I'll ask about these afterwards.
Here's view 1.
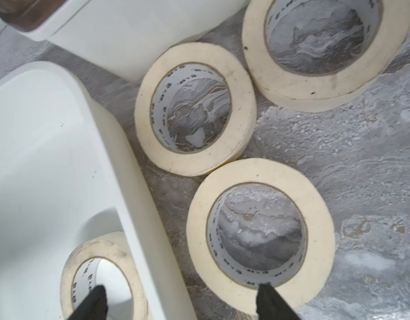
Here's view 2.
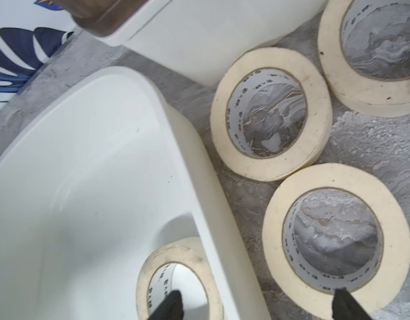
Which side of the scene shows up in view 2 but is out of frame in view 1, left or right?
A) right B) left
B)

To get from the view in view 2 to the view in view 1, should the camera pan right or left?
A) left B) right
B)

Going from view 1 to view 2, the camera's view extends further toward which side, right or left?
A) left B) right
A)

